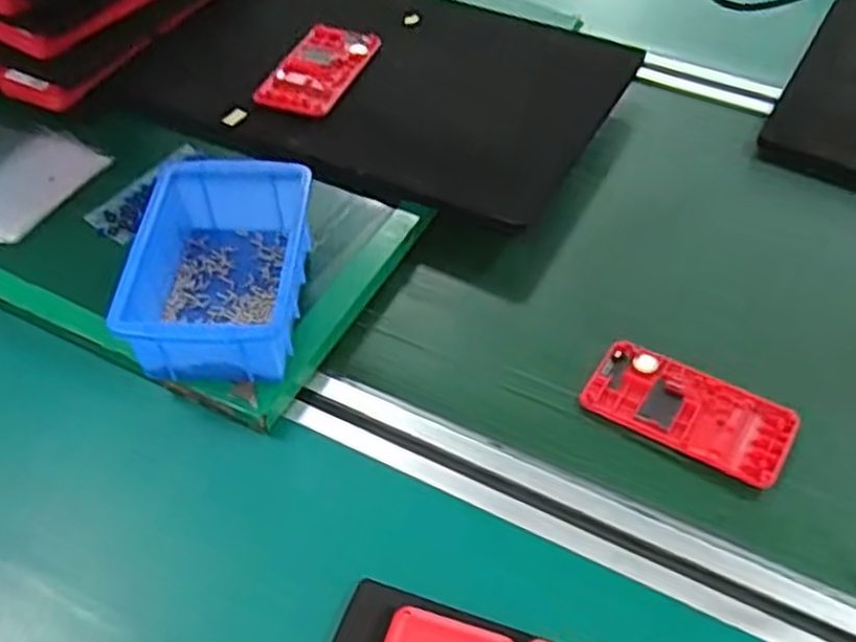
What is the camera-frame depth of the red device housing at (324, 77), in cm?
63.8
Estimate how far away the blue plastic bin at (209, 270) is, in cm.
48.7
